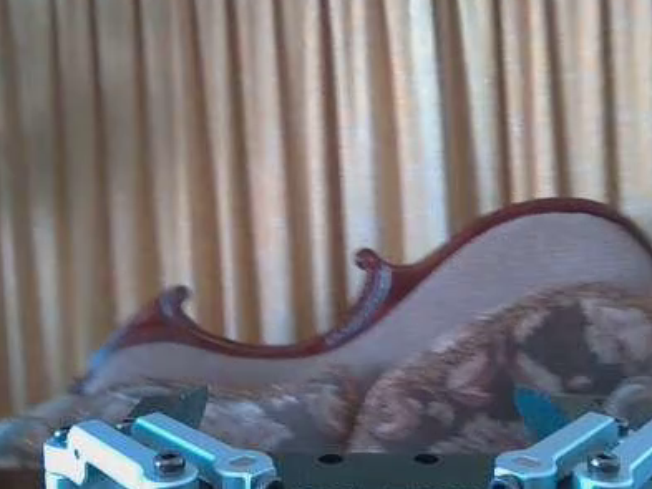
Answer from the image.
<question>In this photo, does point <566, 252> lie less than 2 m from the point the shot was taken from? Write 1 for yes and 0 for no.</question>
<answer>1</answer>
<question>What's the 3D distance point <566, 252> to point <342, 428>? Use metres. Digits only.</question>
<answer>0.7</answer>
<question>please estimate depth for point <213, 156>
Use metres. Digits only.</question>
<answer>2.4</answer>
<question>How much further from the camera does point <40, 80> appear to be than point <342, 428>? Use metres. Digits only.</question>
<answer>0.9</answer>
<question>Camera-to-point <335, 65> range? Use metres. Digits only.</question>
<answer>2.4</answer>
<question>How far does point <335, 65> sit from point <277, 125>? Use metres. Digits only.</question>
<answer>0.3</answer>
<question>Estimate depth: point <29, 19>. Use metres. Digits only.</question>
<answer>2.5</answer>
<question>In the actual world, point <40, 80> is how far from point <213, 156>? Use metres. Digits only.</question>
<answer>0.7</answer>
